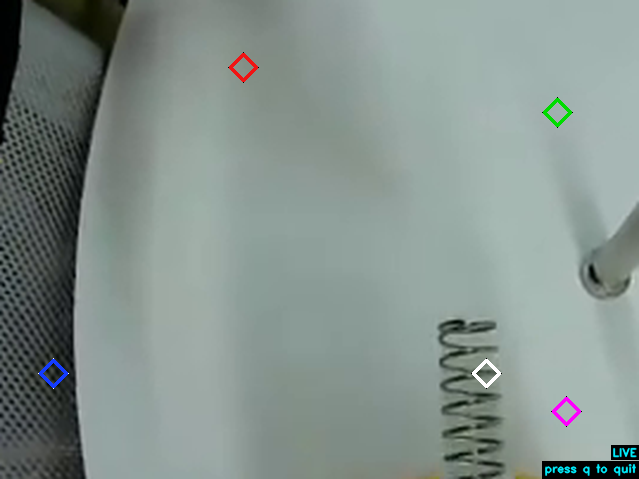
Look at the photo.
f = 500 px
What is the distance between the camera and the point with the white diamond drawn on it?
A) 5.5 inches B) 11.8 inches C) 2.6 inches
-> A
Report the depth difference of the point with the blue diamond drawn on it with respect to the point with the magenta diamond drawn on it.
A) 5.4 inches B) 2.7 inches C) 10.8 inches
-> B
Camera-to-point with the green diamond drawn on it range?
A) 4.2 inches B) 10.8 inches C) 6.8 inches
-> C
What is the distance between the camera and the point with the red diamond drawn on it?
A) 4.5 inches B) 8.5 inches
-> B
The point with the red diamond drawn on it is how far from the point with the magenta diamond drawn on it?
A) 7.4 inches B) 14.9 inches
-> A
